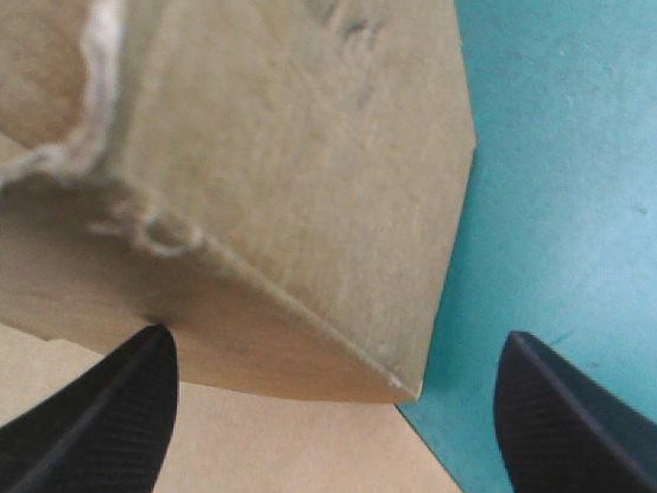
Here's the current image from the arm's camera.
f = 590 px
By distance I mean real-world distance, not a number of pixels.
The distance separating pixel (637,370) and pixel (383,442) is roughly 9.5 centimeters.
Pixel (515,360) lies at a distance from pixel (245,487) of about 17.4 centimeters.
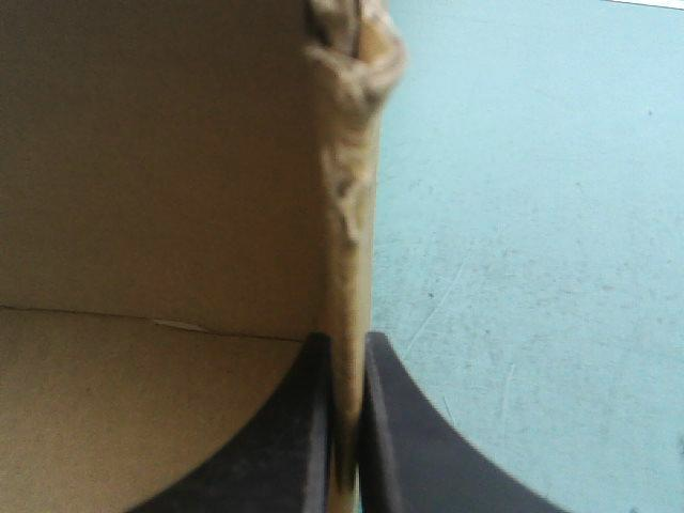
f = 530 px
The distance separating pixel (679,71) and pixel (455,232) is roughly 22.2 centimeters.
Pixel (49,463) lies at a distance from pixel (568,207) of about 27.5 centimeters.
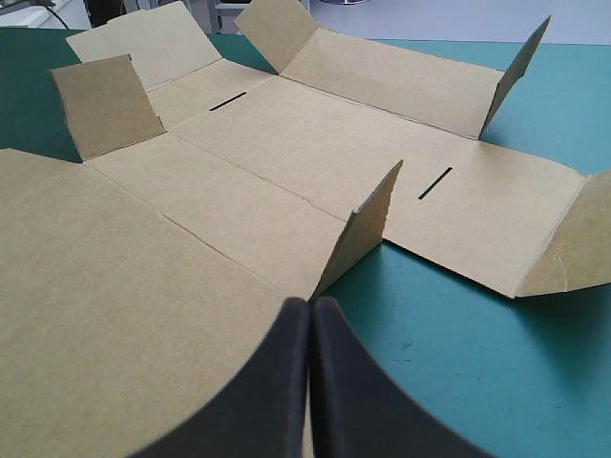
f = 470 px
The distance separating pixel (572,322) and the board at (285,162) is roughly 27.6 centimeters.
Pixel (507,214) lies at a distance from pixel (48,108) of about 52.5 centimeters.
